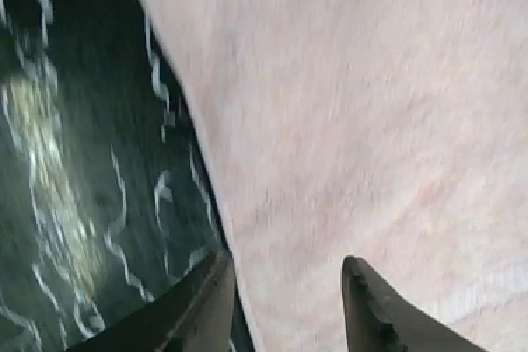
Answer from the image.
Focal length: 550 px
How far in front of the tool tip does the towel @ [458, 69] sit along the tool axis, ignoring sideways offset?
About 13.1cm.
Is the towel on the gripper's line, within 4cm? (yes/no)
No.
